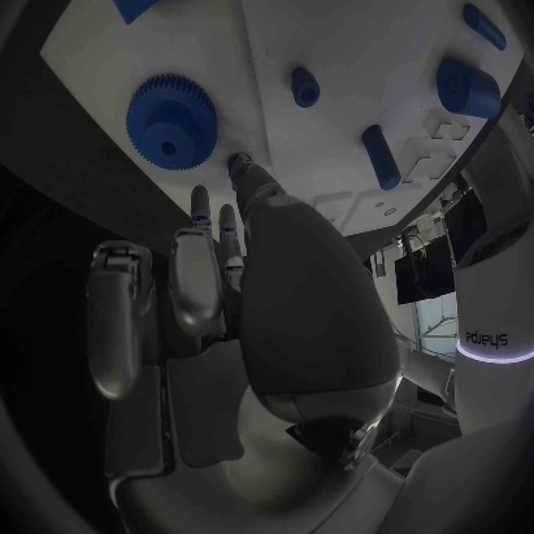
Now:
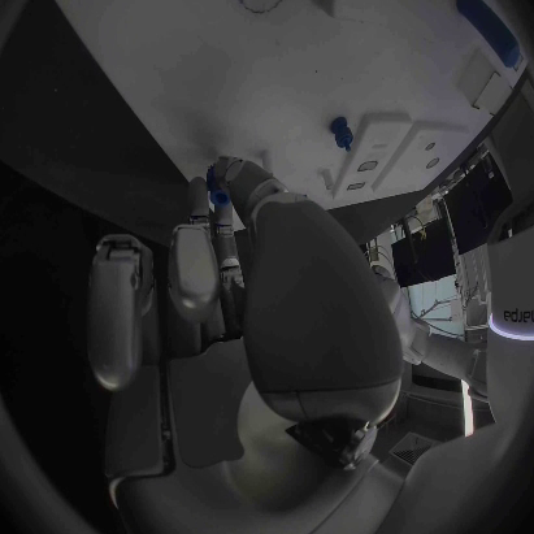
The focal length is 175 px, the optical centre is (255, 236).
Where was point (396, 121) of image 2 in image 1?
[340, 198]
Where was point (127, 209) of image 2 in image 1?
[163, 244]
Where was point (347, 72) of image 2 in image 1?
[295, 184]
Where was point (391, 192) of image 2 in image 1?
[362, 230]
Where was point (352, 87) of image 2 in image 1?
[301, 189]
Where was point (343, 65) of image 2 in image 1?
[291, 182]
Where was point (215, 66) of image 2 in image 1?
[220, 192]
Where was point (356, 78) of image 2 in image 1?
[302, 185]
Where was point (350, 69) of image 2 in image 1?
[296, 183]
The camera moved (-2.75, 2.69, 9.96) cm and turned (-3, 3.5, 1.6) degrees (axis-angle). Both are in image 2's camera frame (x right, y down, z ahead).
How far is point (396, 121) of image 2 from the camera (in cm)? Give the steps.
Same point in image 1: (340, 198)
Lens distortion: too large to triangulate
Depth ≈ 10.8 cm
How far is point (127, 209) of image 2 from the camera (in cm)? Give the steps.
Same point in image 1: (163, 244)
Lens distortion: too large to triangulate
Depth ≈ 17.6 cm
